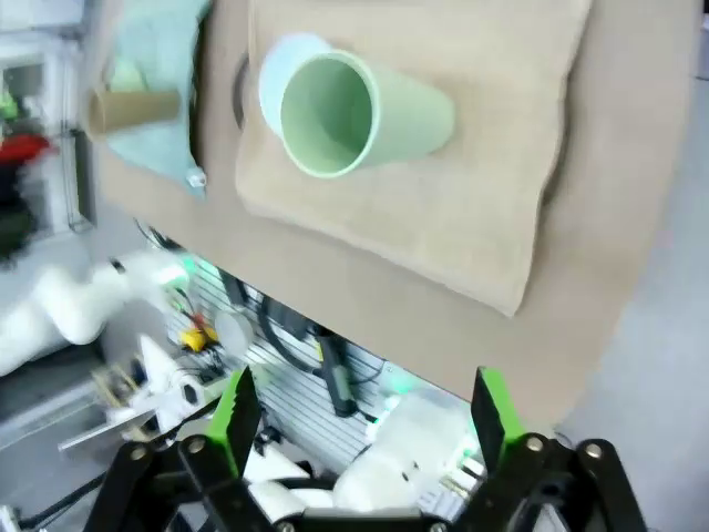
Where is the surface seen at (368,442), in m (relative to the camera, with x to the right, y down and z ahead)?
(0.019, 0.361, 0.816)

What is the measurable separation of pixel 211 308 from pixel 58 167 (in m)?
3.70

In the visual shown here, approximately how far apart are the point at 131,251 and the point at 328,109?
3.15 metres

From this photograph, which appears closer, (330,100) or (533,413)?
(330,100)

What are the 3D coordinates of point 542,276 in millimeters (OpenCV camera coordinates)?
(178, 1, 366)

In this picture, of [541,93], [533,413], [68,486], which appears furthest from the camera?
[68,486]

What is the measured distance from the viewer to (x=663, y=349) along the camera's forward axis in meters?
0.85

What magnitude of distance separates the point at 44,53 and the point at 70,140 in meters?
0.99

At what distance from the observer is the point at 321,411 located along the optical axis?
0.87 meters

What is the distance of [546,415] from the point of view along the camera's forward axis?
0.40 meters

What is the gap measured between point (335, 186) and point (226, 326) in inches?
22.58

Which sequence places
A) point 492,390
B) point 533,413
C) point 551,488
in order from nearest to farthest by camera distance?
point 551,488 → point 492,390 → point 533,413

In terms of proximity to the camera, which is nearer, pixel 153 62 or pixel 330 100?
pixel 330 100

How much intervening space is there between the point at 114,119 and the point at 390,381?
64.1 centimetres

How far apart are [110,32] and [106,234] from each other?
9.828 feet

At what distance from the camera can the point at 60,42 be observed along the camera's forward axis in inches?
105.80

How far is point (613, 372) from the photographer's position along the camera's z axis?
0.95 metres

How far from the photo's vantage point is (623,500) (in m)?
0.07

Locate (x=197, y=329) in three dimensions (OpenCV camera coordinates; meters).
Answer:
(-0.429, 0.144, 1.002)

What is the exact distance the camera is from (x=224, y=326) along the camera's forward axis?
0.91 m

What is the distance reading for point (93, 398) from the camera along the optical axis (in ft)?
9.66

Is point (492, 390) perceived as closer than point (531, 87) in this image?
Yes

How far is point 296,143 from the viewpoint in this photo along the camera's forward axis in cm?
29.4
